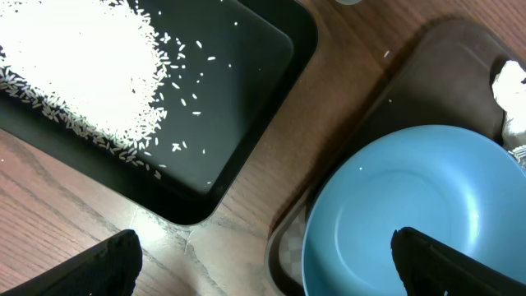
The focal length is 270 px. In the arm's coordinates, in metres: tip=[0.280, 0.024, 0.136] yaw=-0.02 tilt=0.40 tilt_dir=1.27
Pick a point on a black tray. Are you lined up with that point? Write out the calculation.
Black tray: pixel (265, 44)
Going straight down, the gripper lands at: (245, 174)
Gap right in the picture ≈ 0.018 m
Gap up in the picture ≈ 0.112 m
Picture right, in the arm's axes = (cos(yaw), sin(yaw)) = (cos(-0.02), sin(-0.02)) = (1.000, -0.020)
Picture up, in the arm's axes = (-sin(yaw), cos(yaw)) = (0.020, 1.000)
Move = gap right × picture right + gap up × picture up = 0.018 × (1.000, -0.020) + 0.112 × (0.020, 1.000) = (0.020, 0.112) m
New position = tip + move = (0.280, 0.024) + (0.020, 0.112) = (0.300, 0.136) m
Length of the move = √(0.020² + 0.112²) = 0.114 m
Lined up (within 0.02 m)? 0.114 ≥ 0.02, so no
